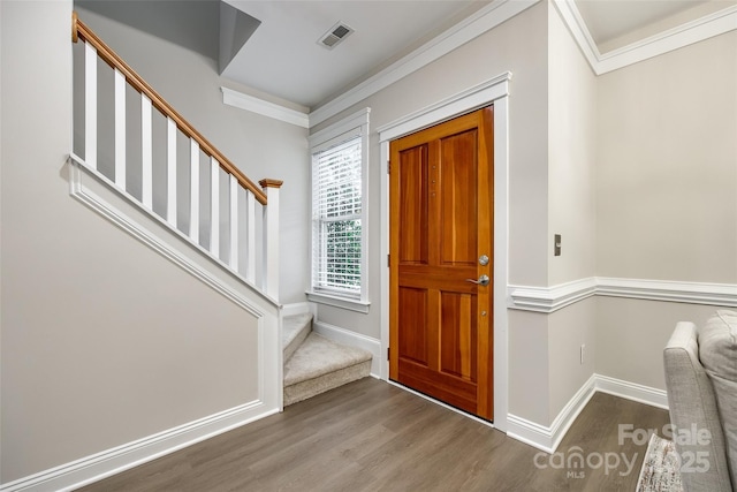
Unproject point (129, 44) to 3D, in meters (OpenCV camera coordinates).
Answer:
(-2.11, -1.78, 2.78)

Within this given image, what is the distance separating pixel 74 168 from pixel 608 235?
12.3 feet

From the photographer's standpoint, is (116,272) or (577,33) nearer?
(116,272)

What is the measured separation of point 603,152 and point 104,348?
3842 millimetres

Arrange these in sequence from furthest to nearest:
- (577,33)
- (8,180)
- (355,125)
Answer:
(355,125) > (577,33) > (8,180)

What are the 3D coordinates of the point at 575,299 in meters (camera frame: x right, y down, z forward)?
(1.48, 0.38, 2.25)

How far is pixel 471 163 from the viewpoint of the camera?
7.49ft

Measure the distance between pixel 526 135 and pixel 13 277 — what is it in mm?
2866

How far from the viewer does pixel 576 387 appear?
233 centimetres

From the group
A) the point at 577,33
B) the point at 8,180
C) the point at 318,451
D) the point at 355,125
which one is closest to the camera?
the point at 8,180

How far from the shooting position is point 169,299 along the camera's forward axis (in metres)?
1.92

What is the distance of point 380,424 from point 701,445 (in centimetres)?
168

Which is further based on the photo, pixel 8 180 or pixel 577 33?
pixel 577 33

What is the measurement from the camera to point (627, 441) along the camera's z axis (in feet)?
6.44

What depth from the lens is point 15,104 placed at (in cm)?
150

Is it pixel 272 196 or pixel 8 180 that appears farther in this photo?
pixel 272 196

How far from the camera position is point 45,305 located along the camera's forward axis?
5.11 feet

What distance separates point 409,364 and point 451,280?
2.85 ft

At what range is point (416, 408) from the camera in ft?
7.87

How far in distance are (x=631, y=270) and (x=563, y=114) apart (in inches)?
57.0

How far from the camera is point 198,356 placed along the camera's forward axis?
2.02 metres

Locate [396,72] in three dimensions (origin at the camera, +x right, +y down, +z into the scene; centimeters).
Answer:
(25, -156, 282)

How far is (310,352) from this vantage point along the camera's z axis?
3.01 meters
